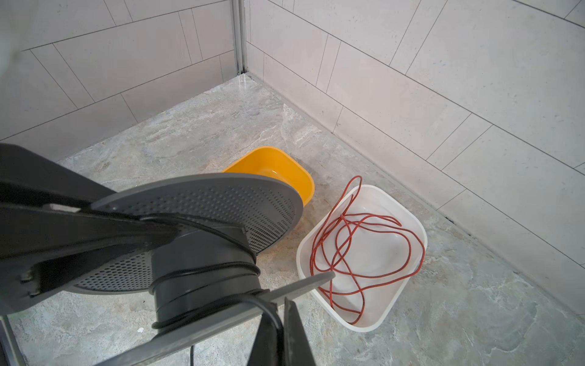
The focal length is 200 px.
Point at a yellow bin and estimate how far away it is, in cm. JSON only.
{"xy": [267, 162], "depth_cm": 48.1}
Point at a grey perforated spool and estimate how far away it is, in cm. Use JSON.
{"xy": [259, 202], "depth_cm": 14.7}
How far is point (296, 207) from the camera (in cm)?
17.6
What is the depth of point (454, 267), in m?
0.429
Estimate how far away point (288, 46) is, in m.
0.567
